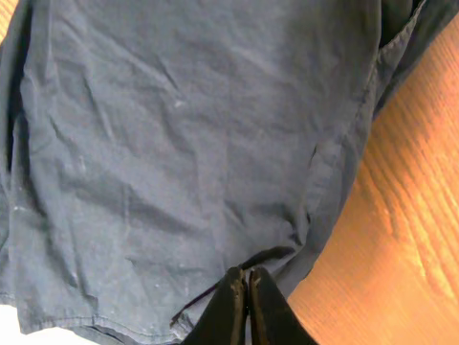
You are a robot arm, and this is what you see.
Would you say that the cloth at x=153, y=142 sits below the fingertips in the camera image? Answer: no
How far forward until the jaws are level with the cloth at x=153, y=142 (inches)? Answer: 6.6
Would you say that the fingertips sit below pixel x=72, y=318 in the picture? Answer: no
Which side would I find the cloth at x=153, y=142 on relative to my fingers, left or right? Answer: left
